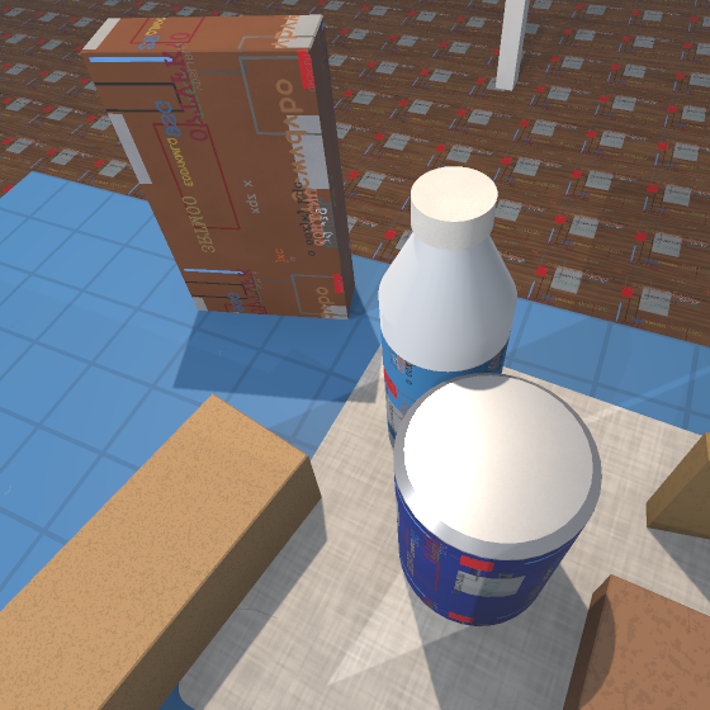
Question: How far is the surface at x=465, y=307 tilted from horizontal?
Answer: 65°.

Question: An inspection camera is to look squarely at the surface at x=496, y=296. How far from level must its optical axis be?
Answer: 25°.

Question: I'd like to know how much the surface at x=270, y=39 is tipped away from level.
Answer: 0°.

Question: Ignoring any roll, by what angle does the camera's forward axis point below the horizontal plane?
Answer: 53°.

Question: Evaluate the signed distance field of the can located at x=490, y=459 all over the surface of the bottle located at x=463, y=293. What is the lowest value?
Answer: 0.5 cm.

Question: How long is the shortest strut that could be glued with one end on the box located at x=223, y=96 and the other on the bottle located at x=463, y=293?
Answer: 7.3 cm.

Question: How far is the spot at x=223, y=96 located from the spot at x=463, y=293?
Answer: 15.2 cm.

